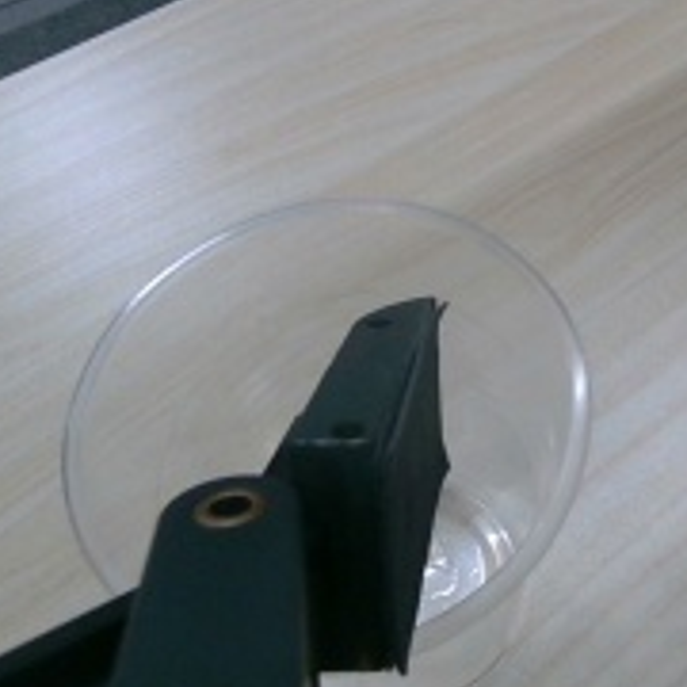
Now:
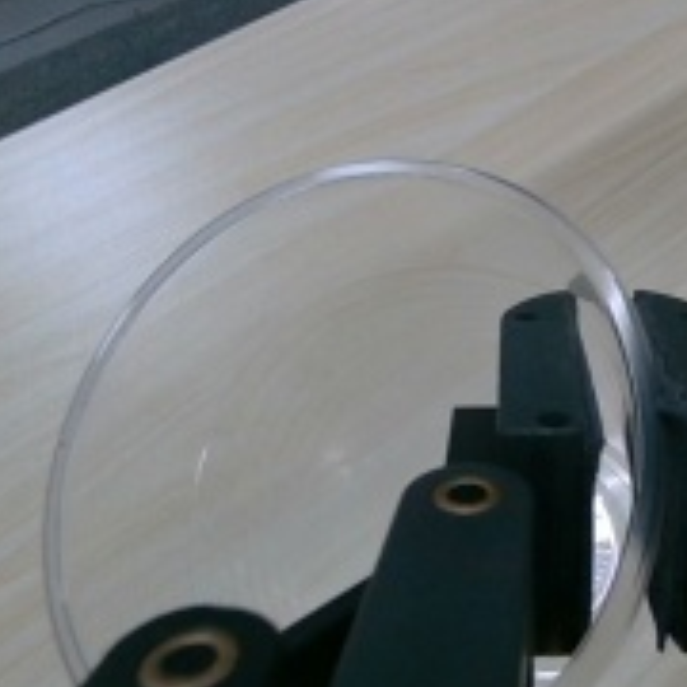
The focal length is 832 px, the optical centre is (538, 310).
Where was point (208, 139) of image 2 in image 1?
[188, 100]
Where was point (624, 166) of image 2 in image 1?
[655, 134]
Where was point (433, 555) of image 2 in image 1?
on the gripper
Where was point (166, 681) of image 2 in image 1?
on the gripper
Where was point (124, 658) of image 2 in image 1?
on the gripper
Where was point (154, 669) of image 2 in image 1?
on the gripper
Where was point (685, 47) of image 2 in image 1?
out of view
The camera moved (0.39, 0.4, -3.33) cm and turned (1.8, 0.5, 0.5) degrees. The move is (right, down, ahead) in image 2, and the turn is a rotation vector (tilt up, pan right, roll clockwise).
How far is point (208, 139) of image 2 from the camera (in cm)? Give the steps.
Same point in image 1: (188, 100)
Lens distortion: small
Without the rotation = (188, 100) rotated by (-1.8, -0.5, -0.5) degrees = (180, 130)
Parallax in x = 180 - 208 = -28 px
Pixels from centre = 180 - 538 = -358 px
Depth = (focal length · move right - pixels from centre · move ahead) / parallax = (832 · 0.39 - (-358) · (-3.33)) / (-28) = (324.48 - 1192.14) / (-28) = -867.66 / (-28) = 31.0 cm
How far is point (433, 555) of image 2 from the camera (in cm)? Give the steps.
Same point in image 1: it moves with the camera, so can't triangulate
Estimated depth ≈ 6.4 cm
